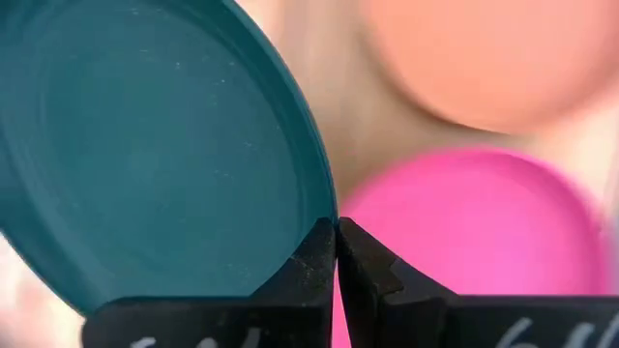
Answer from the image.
**How far is pixel (263, 217) to pixel (259, 219)? Measure in m.**
0.002

**How far is pixel (67, 201) to pixel (113, 79)? Measure in m.**
0.071

**How far is pixel (397, 66) to pixel (204, 194)? Measure in m.**
0.151

**For this image, determine the depth of pixel (259, 219). Measure in m.**
0.130

